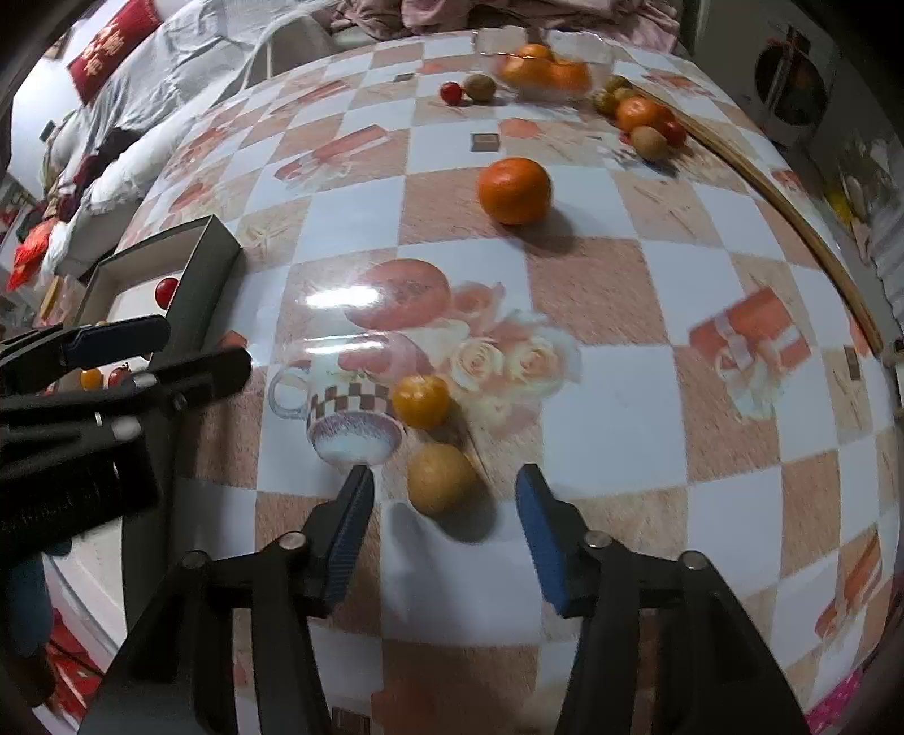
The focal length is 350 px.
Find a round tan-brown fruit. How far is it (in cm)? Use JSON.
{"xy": [442, 478], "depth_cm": 11.3}
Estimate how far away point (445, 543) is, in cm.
12.7
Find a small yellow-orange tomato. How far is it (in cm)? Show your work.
Pixel: (421, 401)
Endpoints: (395, 414), (448, 390)
Size in pixels = sqrt((448 - 395)**2 + (414 - 390)**2) = 58 px
Actual size ~ 2.2 cm
Distance from the camera = focal length * actual size / size in pixels = 350 * 2.2 / 58 = 13.3 cm
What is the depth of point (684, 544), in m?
0.110
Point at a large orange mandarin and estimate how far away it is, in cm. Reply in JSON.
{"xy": [514, 182], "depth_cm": 13.9}
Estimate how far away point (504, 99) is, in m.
0.211
